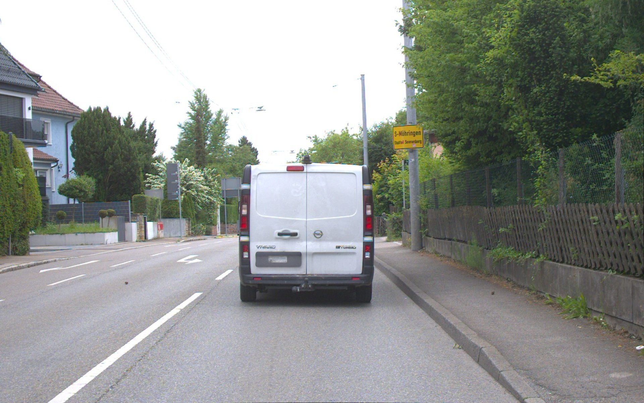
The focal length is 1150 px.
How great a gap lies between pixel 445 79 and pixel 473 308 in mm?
6961

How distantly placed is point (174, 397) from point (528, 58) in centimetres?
839

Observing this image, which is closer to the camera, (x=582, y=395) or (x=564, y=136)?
(x=582, y=395)

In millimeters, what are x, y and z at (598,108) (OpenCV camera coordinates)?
(3715, -1175, 15334)

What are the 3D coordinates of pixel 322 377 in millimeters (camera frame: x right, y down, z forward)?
(22, 1486, 9540)

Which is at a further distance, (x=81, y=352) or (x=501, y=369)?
(x=81, y=352)

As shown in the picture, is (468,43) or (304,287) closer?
(304,287)

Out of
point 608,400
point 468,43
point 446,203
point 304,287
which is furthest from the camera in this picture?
point 446,203

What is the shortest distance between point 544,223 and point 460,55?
16.6ft

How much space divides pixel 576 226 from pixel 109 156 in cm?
5303

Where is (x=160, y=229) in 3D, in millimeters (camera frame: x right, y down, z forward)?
(-8629, 1724, 62369)

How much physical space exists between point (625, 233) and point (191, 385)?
15.0 feet

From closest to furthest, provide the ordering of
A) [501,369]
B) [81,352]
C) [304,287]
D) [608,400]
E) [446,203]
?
[608,400] < [501,369] < [81,352] < [304,287] < [446,203]

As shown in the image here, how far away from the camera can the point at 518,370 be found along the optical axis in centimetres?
941

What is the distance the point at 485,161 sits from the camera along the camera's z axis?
76.2 feet

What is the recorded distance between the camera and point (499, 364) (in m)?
9.60

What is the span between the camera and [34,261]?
31714mm

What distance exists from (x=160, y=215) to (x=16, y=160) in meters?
29.7

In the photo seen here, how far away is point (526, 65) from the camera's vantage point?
1536 cm

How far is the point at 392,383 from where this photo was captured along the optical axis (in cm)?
937

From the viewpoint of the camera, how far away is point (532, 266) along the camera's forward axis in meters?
15.4

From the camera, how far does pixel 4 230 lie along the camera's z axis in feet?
107

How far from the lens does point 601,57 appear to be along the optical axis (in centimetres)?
1483
